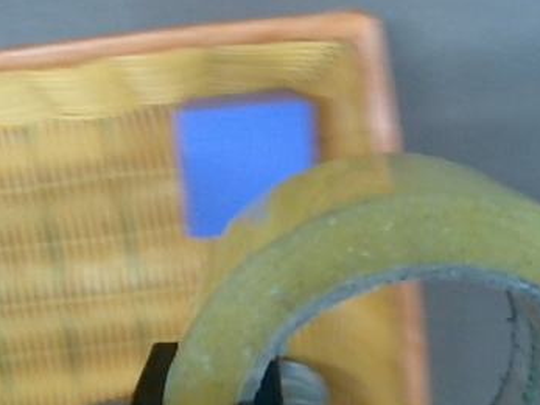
Point to the purple cube.
[241, 159]
How do pixel [53, 394] and pixel [352, 70] compare, which is closer to the camera?
pixel [352, 70]
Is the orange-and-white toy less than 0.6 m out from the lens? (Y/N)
not visible
Give a pixel on the tape, and its distance along the optical axis in m.
[372, 214], 0.116 m
Range to pixel [120, 296]? Measure in m. Just the number.
0.352
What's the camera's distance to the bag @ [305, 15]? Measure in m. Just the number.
bag not visible
